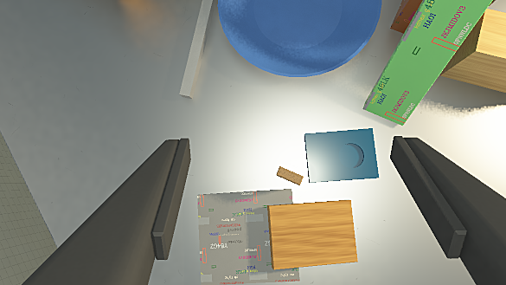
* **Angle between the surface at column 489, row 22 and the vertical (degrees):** 90
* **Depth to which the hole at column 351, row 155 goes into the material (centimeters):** 0.4
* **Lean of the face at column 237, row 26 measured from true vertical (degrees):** 55
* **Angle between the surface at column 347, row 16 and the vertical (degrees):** 65
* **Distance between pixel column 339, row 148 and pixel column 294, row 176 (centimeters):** 7.1
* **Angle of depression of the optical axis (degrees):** 83
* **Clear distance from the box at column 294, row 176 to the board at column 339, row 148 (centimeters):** 0.7
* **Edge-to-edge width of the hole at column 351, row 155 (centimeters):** 2.4
